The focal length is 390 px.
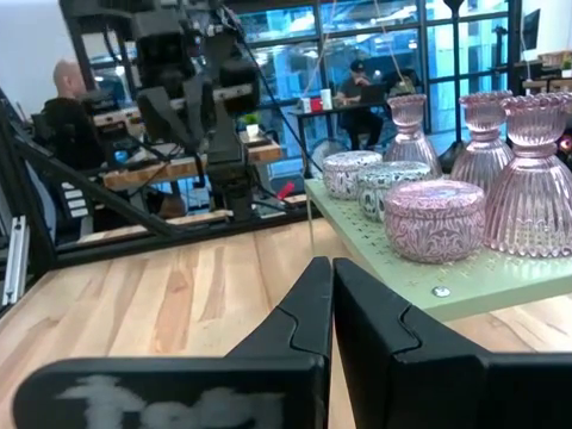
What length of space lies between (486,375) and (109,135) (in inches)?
17.74

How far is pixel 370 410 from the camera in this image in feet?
0.242

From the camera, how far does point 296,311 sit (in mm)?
73

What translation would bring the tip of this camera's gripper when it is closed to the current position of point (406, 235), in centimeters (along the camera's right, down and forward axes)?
(6.1, -0.5, 13.0)

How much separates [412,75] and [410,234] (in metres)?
4.839

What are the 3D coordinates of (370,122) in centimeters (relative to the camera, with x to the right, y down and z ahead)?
(88.3, -96.7, 400.6)

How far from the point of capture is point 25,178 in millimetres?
654

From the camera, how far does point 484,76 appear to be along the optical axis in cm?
399.6

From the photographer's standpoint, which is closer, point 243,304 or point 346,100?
point 243,304

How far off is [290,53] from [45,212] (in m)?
4.113

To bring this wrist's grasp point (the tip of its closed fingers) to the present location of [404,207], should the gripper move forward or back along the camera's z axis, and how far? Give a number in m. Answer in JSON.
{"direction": "forward", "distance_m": 0.124}

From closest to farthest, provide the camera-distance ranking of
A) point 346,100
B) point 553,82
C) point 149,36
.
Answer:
point 149,36, point 553,82, point 346,100

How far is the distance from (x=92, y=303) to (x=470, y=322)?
0.495m

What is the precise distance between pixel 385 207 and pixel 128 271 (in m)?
0.527

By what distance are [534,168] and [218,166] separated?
54.3 centimetres

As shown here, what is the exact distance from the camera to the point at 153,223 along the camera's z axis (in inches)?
28.48

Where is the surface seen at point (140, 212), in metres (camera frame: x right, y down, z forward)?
(-0.265, -0.003, 0.714)

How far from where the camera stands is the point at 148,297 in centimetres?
55.2

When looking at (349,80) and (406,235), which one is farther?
(349,80)

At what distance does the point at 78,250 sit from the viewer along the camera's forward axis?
2.428 ft

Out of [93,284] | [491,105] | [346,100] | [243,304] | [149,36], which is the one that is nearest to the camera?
[491,105]

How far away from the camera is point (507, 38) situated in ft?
11.907

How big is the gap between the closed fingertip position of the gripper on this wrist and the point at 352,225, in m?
0.217

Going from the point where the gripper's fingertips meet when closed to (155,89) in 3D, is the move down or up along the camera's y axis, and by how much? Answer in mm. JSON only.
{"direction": "up", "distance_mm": 146}

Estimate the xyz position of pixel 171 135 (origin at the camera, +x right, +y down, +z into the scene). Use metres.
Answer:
(-0.118, -0.082, 0.403)

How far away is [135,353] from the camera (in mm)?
431
